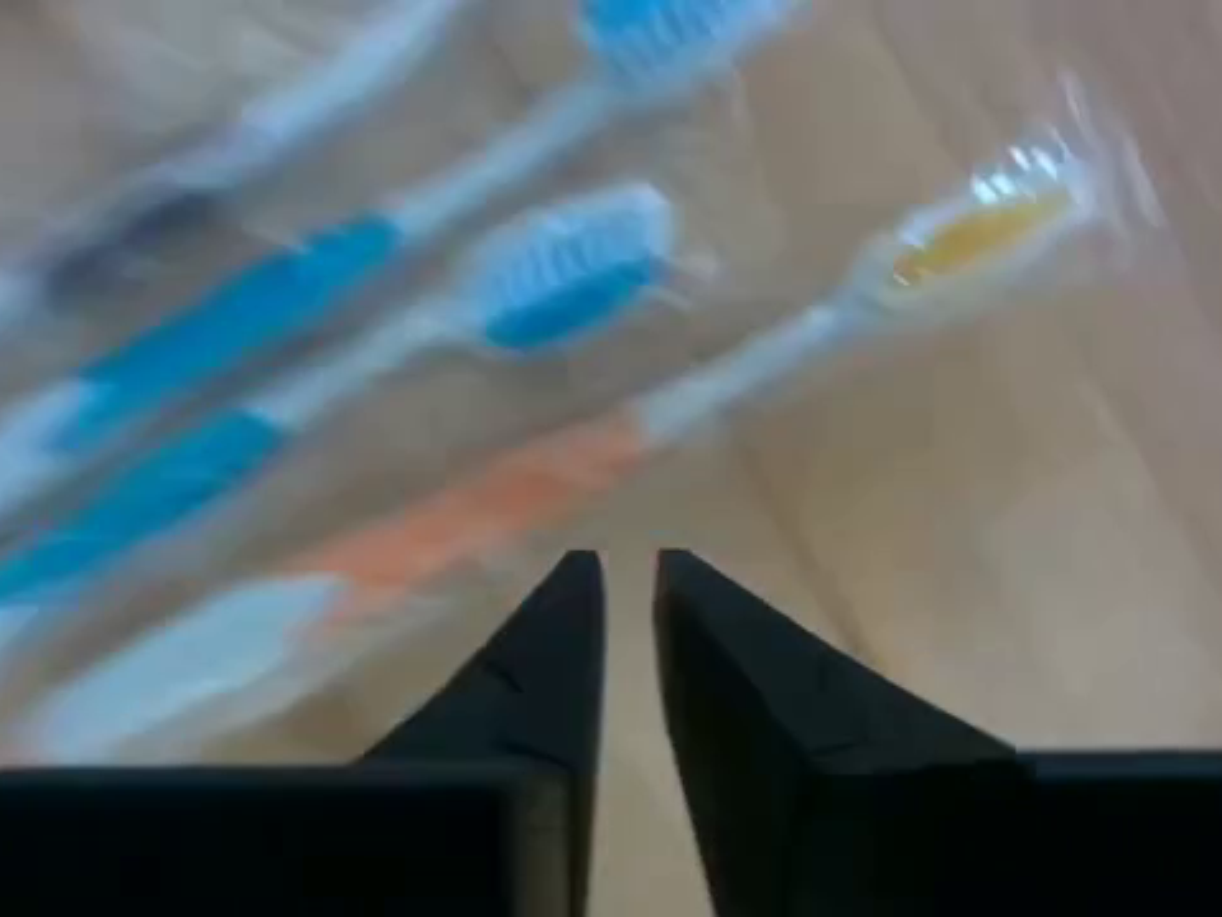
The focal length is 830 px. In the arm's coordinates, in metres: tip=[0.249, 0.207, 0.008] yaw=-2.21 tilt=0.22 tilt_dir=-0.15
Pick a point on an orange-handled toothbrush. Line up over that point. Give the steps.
Orange-handled toothbrush: pixel (515, 485)
Spot straight below the gripper: (645, 546)
Gap right in the picture ~ -0.020 m
Gap up in the picture ~ 0.010 m
Picture right, in the arm's axes = (cos(yaw), sin(yaw)) = (cos(-2.21), sin(-2.21)) = (-0.597, -0.803)
Picture up, in the arm's axes = (-sin(yaw), cos(yaw)) = (0.803, -0.597)
Move = gap right * picture right + gap up * picture up = -0.020 * (-0.597, -0.803) + 0.010 * (0.803, -0.597) = (0.020, 0.010) m
New position = tip + move = (0.249, 0.207) + (0.020, 0.010) = (0.269, 0.217) m
Length of the move = sqrt(0.020**2 + 0.010**2) = 0.022 m
Lined up before moving (within 0.02 m)? 0.022 >= 0.02, so no
